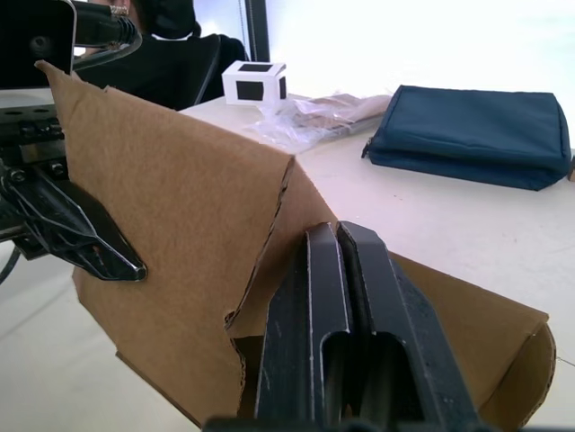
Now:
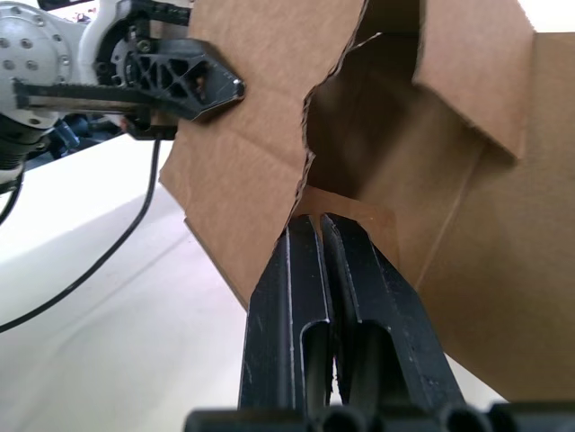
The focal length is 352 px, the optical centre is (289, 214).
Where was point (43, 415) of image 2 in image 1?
out of view
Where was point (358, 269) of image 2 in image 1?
on the gripper
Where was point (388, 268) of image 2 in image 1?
on the gripper
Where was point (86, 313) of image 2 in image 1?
out of view
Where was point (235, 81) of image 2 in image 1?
moved
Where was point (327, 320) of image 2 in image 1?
on the gripper
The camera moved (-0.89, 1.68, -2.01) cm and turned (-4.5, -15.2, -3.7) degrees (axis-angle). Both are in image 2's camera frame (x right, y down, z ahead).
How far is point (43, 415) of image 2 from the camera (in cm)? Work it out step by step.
Match in image 1: out of view, so can't triangulate
Estimated depth ~ 22.8 cm
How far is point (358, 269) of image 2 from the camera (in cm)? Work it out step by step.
Match in image 1: it moves with the camera, so can't triangulate
Estimated depth ~ 6.9 cm
